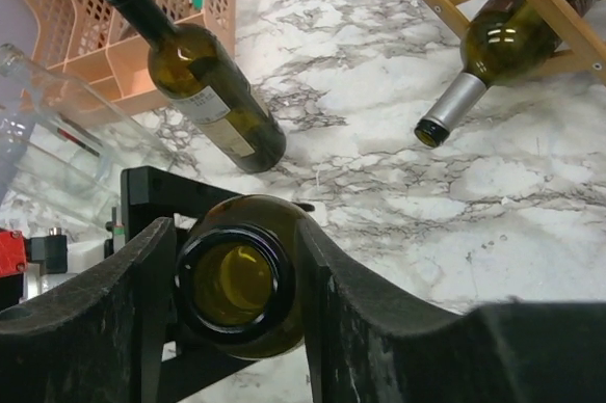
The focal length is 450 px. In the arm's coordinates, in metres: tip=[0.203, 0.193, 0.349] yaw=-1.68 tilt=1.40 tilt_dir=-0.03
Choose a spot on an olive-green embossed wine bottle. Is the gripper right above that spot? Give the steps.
Olive-green embossed wine bottle: pixel (236, 303)
Where the gripper would land: (237, 229)
Gap right in the picture ≈ -0.006 m
Gap up in the picture ≈ -0.022 m
Picture right, in the arm's axes = (cos(yaw), sin(yaw)) = (cos(-1.68), sin(-1.68)) = (-0.109, -0.994)
Picture up, in the arm's axes = (-sin(yaw), cos(yaw)) = (0.994, -0.109)
Move = gap right * picture right + gap up * picture up = -0.006 * (-0.109, -0.994) + (-0.022) * (0.994, -0.109) = (-0.021, 0.008) m
Target = tip + move = (0.203, 0.193) + (-0.021, 0.008) = (0.182, 0.201) m
Length of the move = sqrt((-0.021)^2 + 0.008^2) = 0.022 m
Lined up (within 0.02 m)? 0.022 >= 0.02, so no
